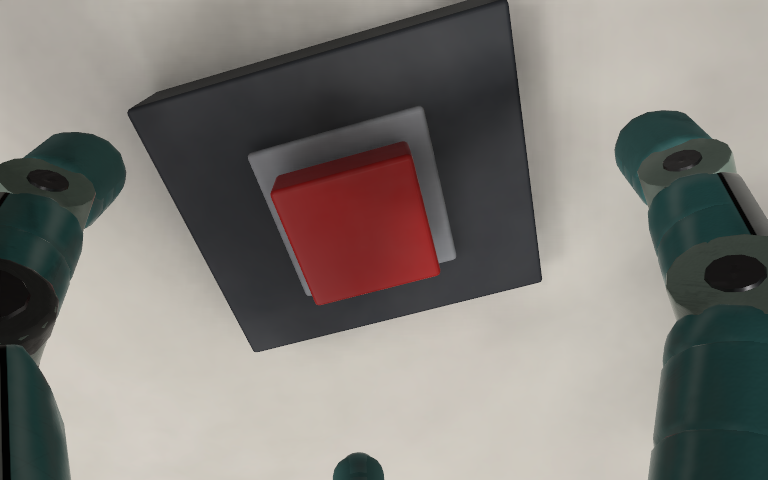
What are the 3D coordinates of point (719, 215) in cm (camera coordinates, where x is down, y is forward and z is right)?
(-0.4, 7.9, 5.5)

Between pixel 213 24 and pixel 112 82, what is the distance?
0.164ft

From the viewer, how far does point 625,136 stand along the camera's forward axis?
0.113 m

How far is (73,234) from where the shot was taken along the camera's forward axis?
0.088 metres

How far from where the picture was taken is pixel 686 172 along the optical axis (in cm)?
9.1

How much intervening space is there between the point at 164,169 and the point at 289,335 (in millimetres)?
95

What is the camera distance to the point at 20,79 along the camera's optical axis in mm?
198

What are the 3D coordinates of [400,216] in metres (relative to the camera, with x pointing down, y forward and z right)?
(-0.009, 0.176, 0.006)

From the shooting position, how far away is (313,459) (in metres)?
0.323

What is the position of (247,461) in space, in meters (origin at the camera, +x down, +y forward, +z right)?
(0.147, 0.320, -0.090)

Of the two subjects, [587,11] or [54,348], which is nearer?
[587,11]

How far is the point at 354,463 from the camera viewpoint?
166mm

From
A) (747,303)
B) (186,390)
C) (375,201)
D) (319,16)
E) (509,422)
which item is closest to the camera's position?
(747,303)

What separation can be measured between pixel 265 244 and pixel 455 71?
0.343 ft

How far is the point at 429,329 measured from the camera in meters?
0.274

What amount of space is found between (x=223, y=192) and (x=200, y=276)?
0.236ft

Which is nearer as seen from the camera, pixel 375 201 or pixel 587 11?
pixel 375 201

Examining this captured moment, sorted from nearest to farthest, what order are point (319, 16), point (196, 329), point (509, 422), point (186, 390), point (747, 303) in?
point (747, 303) → point (319, 16) → point (196, 329) → point (186, 390) → point (509, 422)

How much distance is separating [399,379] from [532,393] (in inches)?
3.39

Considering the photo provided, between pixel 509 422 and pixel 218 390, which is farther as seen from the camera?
pixel 509 422

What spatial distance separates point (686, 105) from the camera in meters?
0.220

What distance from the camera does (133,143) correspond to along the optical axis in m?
0.213
